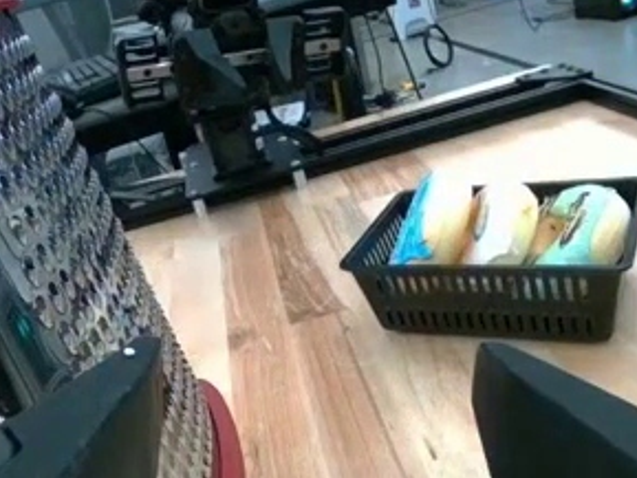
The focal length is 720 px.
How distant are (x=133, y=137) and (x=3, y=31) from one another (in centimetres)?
91.6

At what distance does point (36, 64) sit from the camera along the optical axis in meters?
0.235

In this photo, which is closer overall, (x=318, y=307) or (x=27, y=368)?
(x=27, y=368)

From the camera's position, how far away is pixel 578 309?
0.380 meters

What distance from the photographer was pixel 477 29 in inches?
219.24

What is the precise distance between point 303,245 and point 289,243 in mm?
16

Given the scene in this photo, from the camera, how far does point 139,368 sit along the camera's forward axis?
9.1 cm

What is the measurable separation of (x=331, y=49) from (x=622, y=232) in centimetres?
29.0

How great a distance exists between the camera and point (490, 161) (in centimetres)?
67.8

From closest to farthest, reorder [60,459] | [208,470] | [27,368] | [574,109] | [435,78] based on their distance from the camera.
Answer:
[60,459] < [27,368] < [208,470] < [574,109] < [435,78]

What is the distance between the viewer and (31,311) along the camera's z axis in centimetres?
17.7

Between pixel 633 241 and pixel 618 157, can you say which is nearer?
pixel 633 241

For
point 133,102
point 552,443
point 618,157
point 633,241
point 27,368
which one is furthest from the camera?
point 618,157

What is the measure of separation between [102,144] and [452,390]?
2.746 feet

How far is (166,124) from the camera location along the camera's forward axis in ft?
3.523

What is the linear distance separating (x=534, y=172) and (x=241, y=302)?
27.9 cm

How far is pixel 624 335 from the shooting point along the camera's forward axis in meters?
0.398

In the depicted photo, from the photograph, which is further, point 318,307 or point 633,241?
point 318,307

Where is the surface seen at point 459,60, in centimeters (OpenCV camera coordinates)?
(93.3, -119.8, 495.8)

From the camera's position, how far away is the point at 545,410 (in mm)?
88

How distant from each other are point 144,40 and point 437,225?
0.913 feet

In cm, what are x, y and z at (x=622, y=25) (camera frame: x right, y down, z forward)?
(187.0, -132.4, 465.5)

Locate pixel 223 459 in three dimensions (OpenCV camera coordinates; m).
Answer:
(-0.034, 0.079, 0.254)
